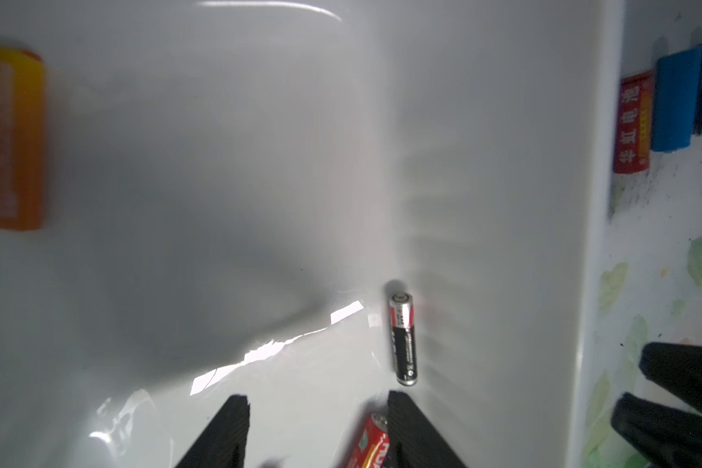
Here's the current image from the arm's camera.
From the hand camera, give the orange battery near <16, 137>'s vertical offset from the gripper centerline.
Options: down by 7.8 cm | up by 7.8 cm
up by 7.8 cm

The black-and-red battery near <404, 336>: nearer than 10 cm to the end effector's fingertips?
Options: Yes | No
Yes

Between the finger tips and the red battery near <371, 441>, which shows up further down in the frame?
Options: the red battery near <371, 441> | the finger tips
the red battery near <371, 441>

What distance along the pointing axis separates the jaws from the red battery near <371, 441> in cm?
1.5 cm

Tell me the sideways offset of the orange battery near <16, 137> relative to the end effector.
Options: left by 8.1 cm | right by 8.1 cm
left by 8.1 cm

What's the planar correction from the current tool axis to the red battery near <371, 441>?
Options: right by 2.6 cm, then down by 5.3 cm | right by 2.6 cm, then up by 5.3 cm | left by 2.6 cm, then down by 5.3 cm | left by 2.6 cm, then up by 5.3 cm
right by 2.6 cm, then down by 5.3 cm

